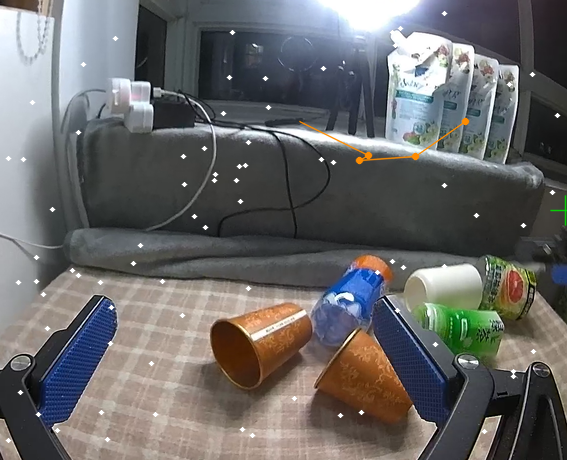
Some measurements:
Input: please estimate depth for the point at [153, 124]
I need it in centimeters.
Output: 36.9 cm
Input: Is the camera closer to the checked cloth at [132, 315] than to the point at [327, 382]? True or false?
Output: false
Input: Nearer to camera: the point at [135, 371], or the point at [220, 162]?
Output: the point at [135, 371]
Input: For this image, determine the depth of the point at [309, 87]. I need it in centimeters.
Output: 106.9 cm
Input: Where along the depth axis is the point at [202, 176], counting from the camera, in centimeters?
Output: 39.7 cm
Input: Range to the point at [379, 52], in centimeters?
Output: 97.3 cm
